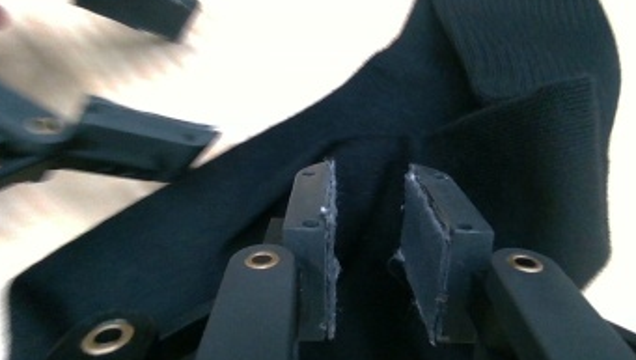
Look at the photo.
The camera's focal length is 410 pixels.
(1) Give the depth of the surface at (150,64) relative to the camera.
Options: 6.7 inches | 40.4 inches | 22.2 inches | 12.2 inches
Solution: 6.7 inches
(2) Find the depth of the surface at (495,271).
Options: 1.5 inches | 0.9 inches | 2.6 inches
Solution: 2.6 inches
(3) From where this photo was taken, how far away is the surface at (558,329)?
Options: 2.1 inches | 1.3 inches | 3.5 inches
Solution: 2.1 inches
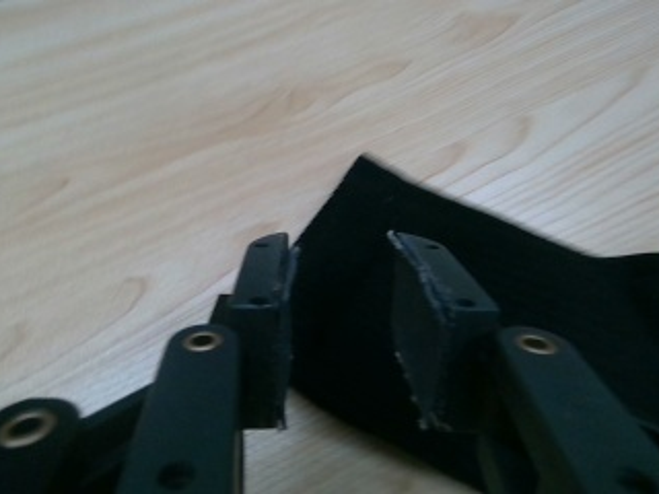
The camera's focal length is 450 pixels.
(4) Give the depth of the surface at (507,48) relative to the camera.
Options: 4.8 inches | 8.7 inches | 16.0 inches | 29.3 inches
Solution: 8.7 inches
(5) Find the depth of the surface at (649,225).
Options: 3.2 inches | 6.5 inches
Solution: 6.5 inches
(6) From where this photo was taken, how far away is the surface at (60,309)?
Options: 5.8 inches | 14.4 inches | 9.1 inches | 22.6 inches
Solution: 5.8 inches
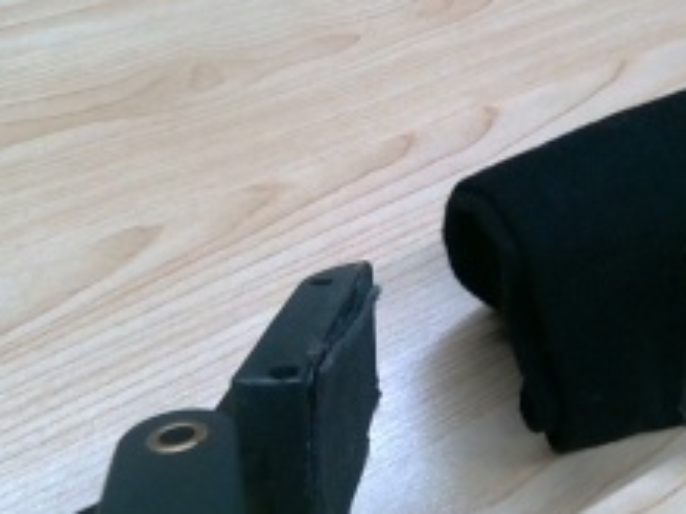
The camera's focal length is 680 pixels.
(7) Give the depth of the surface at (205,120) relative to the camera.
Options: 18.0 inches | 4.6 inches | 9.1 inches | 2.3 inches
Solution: 9.1 inches
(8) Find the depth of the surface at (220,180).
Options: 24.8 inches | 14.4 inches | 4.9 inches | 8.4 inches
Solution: 8.4 inches
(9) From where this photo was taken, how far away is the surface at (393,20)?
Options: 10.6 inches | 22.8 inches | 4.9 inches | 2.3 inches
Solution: 10.6 inches
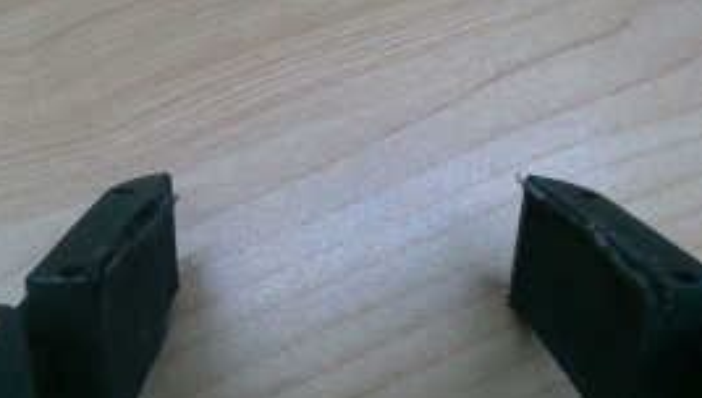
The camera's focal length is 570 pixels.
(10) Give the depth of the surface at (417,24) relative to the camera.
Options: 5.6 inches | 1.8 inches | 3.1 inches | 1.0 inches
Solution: 5.6 inches
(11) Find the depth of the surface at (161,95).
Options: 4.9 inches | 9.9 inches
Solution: 4.9 inches
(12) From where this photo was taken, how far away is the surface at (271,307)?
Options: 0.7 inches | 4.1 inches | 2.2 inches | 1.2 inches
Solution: 4.1 inches
